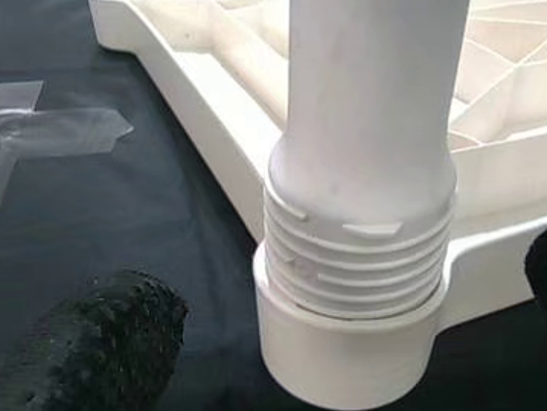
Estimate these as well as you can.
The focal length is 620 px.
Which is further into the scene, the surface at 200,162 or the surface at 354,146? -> My answer is the surface at 200,162.
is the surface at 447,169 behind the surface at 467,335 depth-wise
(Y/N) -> N
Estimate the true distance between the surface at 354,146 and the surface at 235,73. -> That's roughly 26.8 cm.
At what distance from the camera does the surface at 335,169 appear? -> 14.4 cm from the camera.
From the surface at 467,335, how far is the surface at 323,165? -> Looks like 11.6 cm.
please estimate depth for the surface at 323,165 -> 14.5 cm.
